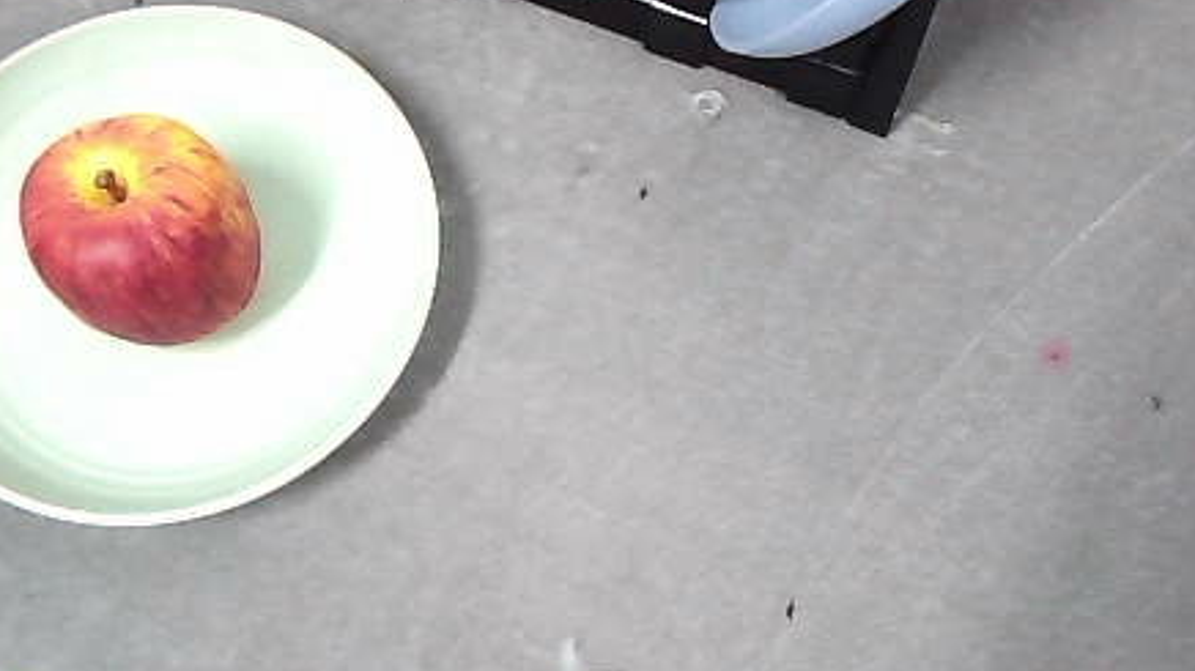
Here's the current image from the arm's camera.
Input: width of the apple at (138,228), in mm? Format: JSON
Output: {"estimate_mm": 70}
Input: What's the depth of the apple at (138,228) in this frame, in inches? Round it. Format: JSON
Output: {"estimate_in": 15}
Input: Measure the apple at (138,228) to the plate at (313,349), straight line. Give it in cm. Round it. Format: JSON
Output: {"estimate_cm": 8}
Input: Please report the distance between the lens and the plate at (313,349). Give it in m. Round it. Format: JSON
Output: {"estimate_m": 0.44}
